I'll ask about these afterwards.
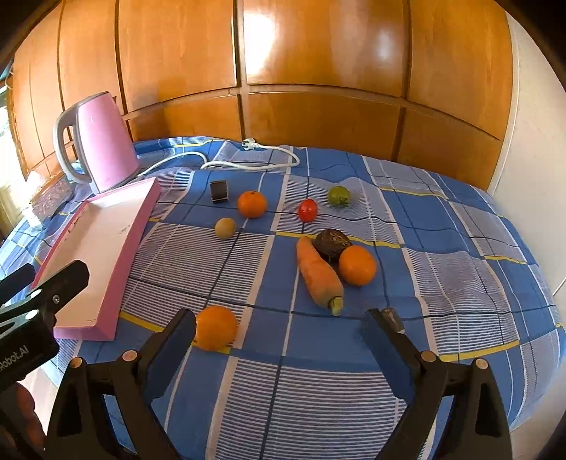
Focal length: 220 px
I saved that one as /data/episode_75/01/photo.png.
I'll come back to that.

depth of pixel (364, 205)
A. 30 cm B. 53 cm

A

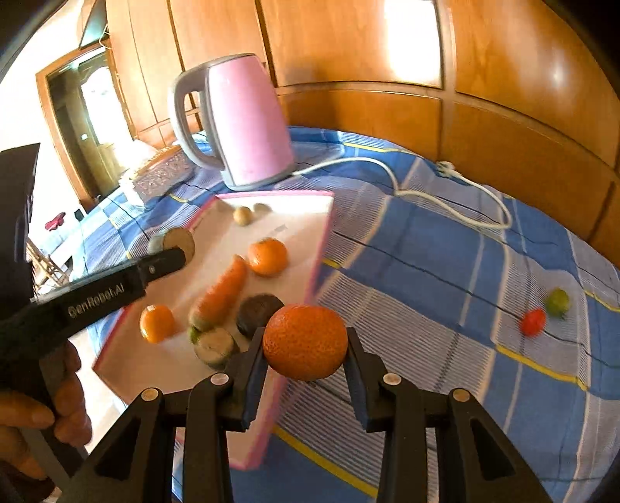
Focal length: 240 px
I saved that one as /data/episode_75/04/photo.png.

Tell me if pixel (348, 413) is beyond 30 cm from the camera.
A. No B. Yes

A

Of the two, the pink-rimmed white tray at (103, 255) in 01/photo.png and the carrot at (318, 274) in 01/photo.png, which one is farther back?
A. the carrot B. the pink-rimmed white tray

B

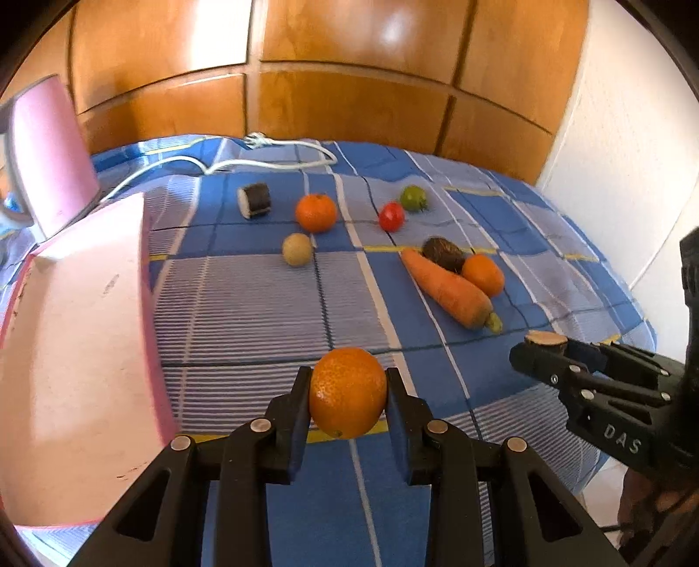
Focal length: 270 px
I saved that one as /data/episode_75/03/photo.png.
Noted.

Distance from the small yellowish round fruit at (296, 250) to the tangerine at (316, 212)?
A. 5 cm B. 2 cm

A

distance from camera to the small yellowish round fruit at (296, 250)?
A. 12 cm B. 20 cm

B

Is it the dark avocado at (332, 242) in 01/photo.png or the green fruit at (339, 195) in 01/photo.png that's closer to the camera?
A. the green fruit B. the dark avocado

B

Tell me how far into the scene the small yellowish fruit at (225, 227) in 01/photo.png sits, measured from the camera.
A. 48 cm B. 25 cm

B

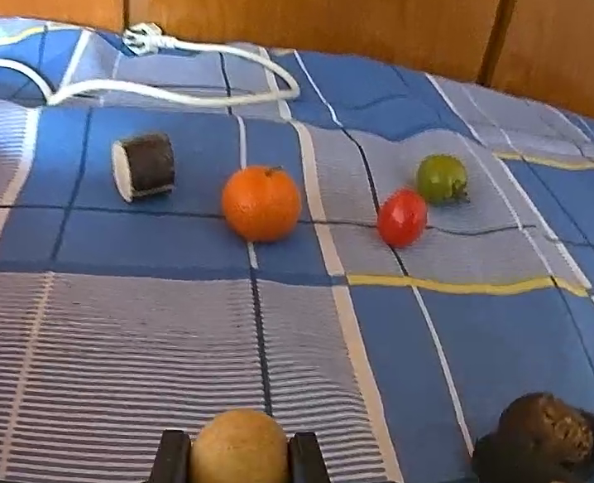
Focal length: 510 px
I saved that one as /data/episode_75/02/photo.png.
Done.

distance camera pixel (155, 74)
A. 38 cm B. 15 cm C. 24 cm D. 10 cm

A

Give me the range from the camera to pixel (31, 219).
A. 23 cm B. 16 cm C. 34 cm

A

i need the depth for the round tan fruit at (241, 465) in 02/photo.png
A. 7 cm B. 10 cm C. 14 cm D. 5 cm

B

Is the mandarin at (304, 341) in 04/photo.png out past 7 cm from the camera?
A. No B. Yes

B

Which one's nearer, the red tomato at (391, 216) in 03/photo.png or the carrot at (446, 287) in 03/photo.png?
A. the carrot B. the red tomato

A

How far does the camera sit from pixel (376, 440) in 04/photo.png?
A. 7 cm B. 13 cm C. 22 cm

B

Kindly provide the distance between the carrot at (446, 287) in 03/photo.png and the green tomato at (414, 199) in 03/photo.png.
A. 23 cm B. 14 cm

B

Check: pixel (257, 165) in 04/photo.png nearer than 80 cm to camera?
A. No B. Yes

B

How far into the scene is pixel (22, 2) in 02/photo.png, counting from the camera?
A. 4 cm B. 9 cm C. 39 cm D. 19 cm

C

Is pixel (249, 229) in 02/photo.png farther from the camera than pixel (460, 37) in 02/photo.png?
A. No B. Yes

A

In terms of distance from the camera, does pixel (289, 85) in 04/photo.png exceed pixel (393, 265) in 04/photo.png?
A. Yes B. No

A

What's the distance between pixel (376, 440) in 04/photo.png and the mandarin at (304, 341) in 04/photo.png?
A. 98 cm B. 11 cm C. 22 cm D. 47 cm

B

